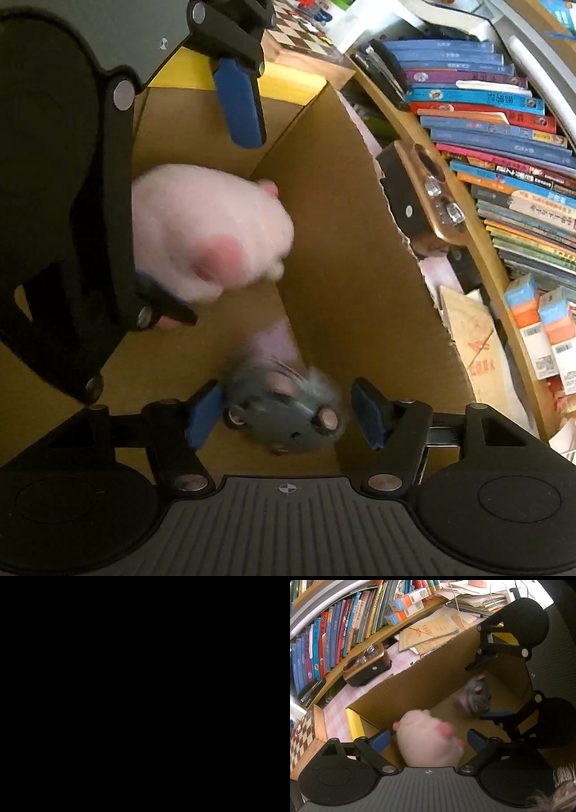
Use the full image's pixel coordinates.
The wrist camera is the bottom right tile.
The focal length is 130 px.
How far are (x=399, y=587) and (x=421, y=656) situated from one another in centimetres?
32.0

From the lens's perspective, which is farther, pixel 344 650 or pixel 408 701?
pixel 344 650

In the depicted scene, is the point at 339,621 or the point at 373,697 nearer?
the point at 373,697

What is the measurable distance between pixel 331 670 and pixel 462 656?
454 mm

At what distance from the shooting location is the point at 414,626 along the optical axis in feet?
1.349

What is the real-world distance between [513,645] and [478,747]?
98 millimetres

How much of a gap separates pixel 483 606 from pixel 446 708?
36.2 centimetres

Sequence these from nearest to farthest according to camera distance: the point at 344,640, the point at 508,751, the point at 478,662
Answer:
the point at 508,751 < the point at 478,662 < the point at 344,640

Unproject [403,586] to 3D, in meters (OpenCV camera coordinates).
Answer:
(-0.091, -0.428, 0.369)

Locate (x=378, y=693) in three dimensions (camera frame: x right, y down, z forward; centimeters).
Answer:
(-6.3, -0.7, 16.2)

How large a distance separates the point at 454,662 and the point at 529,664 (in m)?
0.118

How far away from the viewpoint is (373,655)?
309 mm

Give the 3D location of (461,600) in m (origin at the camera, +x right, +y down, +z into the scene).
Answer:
(0.112, -0.330, 0.351)

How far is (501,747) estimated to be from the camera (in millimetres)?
78

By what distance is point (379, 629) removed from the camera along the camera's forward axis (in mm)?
430

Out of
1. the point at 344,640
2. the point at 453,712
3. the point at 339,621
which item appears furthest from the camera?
the point at 344,640

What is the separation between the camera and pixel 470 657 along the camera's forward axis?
19.8cm

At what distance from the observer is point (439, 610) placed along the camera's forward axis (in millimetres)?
436

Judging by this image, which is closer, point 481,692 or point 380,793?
point 380,793

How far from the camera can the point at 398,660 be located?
355 millimetres

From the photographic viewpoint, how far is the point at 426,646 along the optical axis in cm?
34.7

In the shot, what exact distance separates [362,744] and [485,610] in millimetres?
477

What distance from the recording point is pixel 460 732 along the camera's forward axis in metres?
0.208
